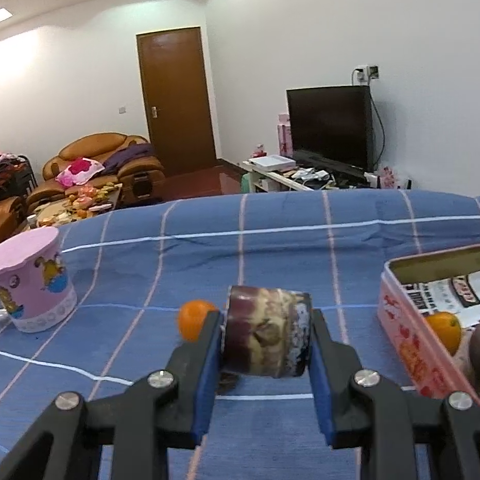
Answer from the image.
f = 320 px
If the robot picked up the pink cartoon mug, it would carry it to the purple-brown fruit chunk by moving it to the right in the frame.
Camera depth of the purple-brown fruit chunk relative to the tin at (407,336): closer.
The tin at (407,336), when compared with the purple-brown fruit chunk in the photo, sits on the right.
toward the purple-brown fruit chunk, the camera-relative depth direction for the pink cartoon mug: closer
